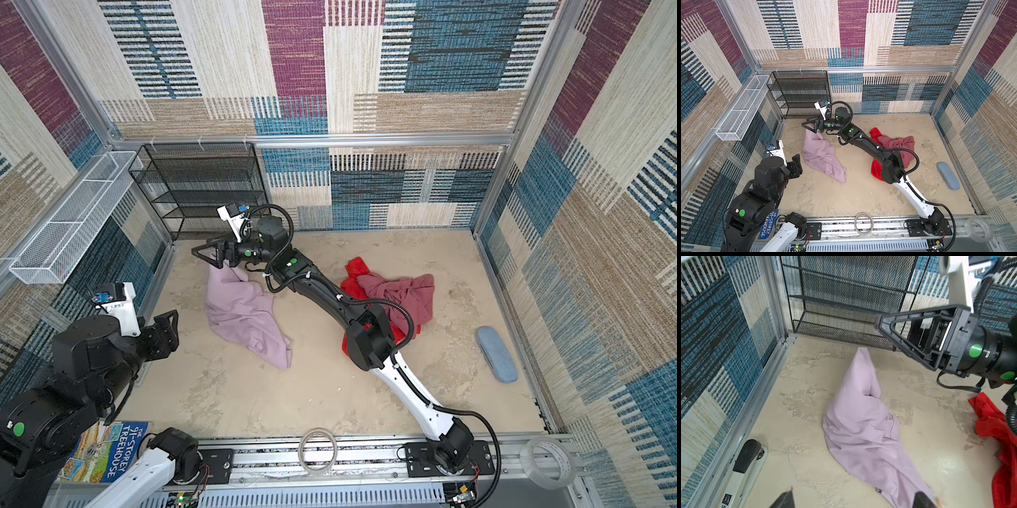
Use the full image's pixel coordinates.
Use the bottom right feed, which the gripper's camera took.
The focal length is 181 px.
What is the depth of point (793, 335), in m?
0.694
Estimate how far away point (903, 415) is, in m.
0.534
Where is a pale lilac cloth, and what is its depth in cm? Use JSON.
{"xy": [867, 427], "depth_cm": 47.9}
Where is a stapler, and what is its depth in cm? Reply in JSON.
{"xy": [741, 480], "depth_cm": 35.1}
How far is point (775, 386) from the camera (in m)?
0.544
